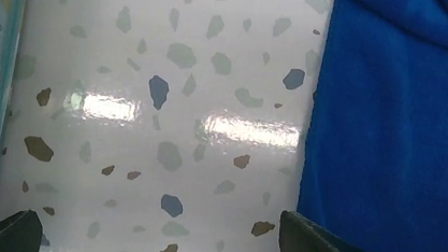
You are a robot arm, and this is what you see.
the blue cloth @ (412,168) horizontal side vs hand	right
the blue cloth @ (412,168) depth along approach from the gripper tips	4 inches
